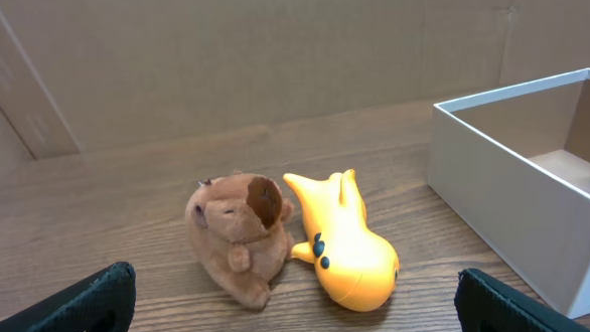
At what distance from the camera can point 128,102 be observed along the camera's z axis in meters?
0.588

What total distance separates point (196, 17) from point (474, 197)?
1.537 feet

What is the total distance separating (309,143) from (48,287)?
1.215 ft

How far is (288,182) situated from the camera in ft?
1.096

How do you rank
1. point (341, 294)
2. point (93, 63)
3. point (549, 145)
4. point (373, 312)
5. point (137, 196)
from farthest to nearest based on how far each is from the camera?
point (93, 63), point (137, 196), point (549, 145), point (373, 312), point (341, 294)

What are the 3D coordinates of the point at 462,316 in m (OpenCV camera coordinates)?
(0.048, 0.043, 0.093)

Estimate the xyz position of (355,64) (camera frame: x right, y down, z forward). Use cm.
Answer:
(10.5, -17.5, 56.2)

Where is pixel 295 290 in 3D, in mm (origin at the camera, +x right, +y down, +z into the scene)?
(1, 109, 288)

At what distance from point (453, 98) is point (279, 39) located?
1.067 feet

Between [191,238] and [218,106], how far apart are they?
1.203 ft

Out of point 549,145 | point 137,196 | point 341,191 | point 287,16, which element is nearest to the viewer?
point 341,191

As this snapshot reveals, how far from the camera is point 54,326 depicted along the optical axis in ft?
0.214

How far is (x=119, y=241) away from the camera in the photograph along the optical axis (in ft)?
1.268

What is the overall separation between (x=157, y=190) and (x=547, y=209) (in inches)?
17.76

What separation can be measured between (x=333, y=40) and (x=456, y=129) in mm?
305

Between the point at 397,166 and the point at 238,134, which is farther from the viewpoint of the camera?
the point at 238,134

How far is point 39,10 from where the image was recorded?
51.0 cm

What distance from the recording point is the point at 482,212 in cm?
30.2

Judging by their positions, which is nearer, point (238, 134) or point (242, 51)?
point (242, 51)

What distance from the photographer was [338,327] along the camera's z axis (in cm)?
25.2

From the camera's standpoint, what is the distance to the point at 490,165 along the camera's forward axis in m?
0.274

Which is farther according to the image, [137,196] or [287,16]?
[287,16]

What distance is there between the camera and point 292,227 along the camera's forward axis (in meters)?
0.359
